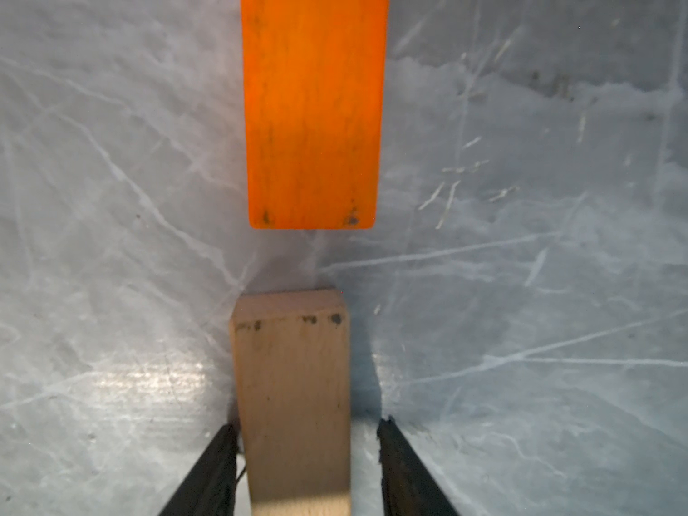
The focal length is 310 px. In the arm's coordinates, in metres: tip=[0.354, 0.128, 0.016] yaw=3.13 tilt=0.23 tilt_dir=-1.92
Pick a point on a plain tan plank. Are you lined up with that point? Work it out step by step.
Plain tan plank: at (290, 330)
Where the gripper would land: (312, 440)
Offset right in the picture: about -0.006 m
Offset up in the picture: about 0.041 m
Picture right, in the arm's axes = (cos(yaw), sin(yaw)) = (cos(3.13), sin(3.13)) = (-1.000, 0.012)
Picture up, in the arm's axes = (-sin(yaw), cos(yaw)) = (-0.012, -1.000)
Move = offset right * picture right + offset up * picture up = -0.006 * (-1.000, 0.012) + 0.041 * (-0.012, -1.000) = (0.006, -0.041) m
Goal = tip + move = (0.354, 0.128) + (0.006, -0.041) = (0.360, 0.087) m
Length of the move = sqrt(0.006^2 + (-0.041)^2) = 0.041 m
Lined up (within 0.02 m)? 0.041 >= 0.02, so no
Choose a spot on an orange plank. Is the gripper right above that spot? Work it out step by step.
Orange plank: at (314, 44)
Where the gripper would land: (312, 440)
Offset right in the picture: about -0.001 m
Offset up in the picture: about 0.097 m
Picture right, in the arm's axes = (cos(yaw), sin(yaw)) = (cos(3.13), sin(3.13)) = (-1.000, 0.012)
Picture up, in the arm's axes = (-sin(yaw), cos(yaw)) = (-0.012, -1.000)
Move = offset right * picture right + offset up * picture up = -0.001 * (-1.000, 0.012) + 0.097 * (-0.012, -1.000) = (0.000, -0.097) m
Goal = tip + move = (0.354, 0.128) + (0.000, -0.097) = (0.354, 0.031) m
Length of the move = sqrt(0.000^2 + (-0.097)^2) = 0.097 m
Lined up (within 0.02 m)? 0.097 >= 0.02, so no
